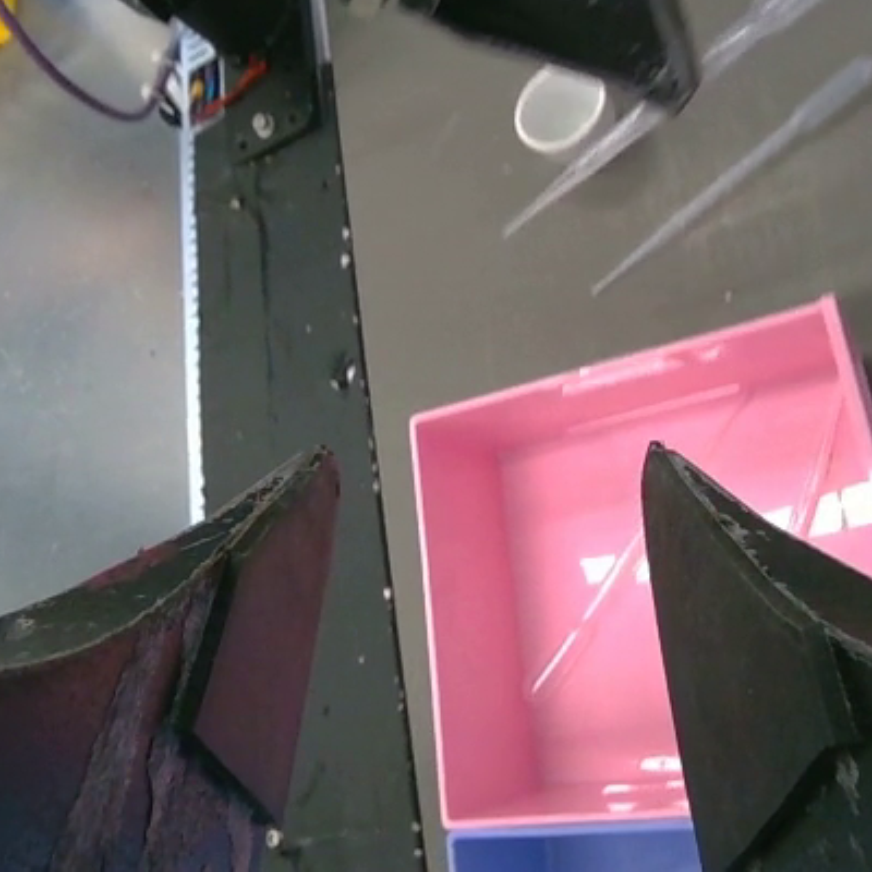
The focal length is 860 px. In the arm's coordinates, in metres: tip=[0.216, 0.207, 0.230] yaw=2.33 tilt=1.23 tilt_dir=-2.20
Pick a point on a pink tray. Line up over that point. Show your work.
Pink tray: pixel (550, 707)
Spot straight below the gripper: (750, 562)
Error right in the picture: about -0.086 m
Error up in the picture: about -0.056 m
Picture right, in the arm's axes = (cos(yaw), sin(yaw)) = (cos(2.33), sin(2.33)) = (-0.688, 0.725)
Picture up, in the arm's axes = (-sin(yaw), cos(yaw)) = (-0.725, -0.688)
Move = error right * picture right + error up * picture up = -0.086 * (-0.688, 0.725) + (-0.056) * (-0.725, -0.688) = (0.100, -0.024) m
New position = tip + move = (0.216, 0.207) + (0.100, -0.024) = (0.316, 0.183) m
Distance to move = sqrt(0.100^2 + (-0.024)^2) = 0.103 m
Lined up before moving (within 0.02 m)? 0.103 >= 0.02, so no
